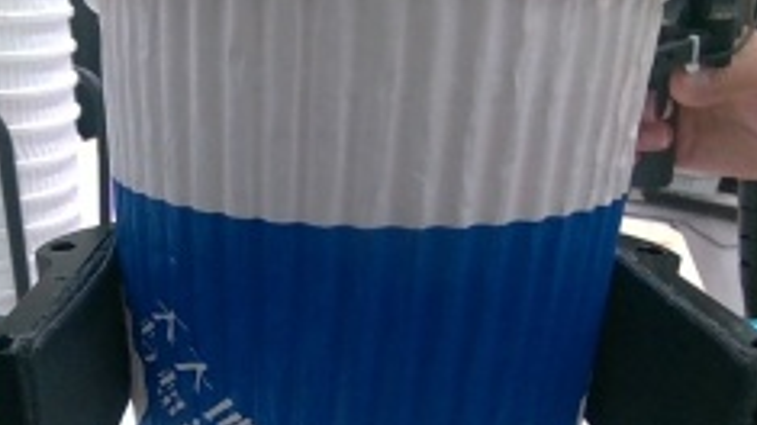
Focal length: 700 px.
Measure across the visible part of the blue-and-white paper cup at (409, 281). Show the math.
True size ≈ 5.5 cm
Edge pixels: (127, 281), (607, 281)
Size in the image = 607 - 127 = 480 px
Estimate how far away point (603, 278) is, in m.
0.079
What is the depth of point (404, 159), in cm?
6.3
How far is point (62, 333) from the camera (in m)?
0.076
